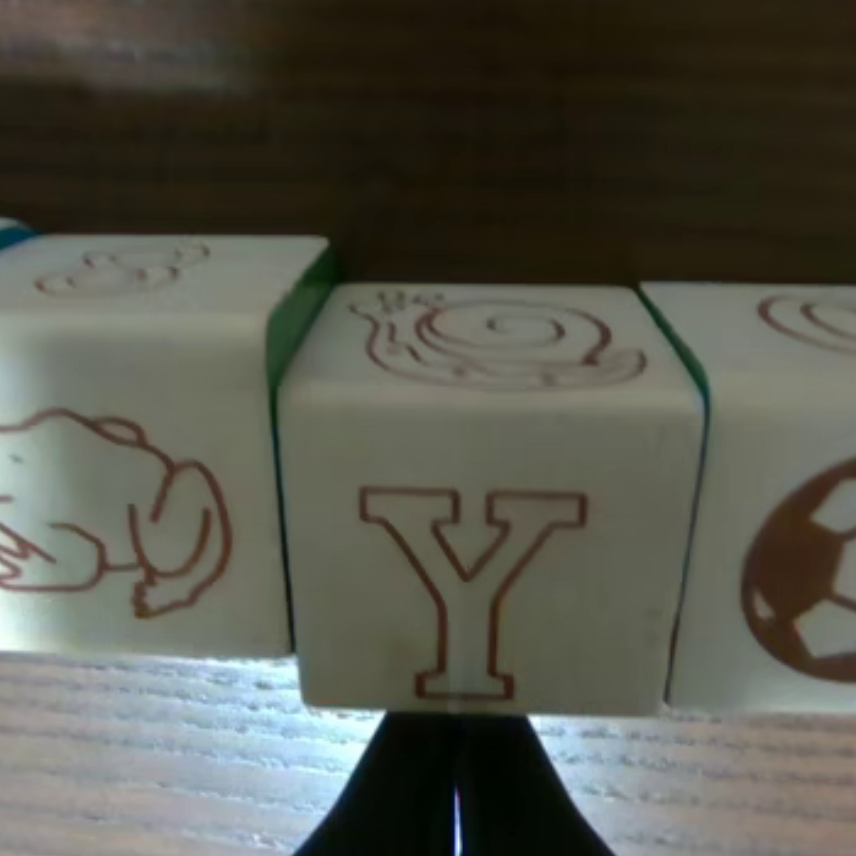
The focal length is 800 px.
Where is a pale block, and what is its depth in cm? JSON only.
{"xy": [492, 402], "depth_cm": 5.5}
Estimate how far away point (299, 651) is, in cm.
6.3
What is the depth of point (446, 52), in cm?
7.2
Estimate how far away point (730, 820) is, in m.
0.109
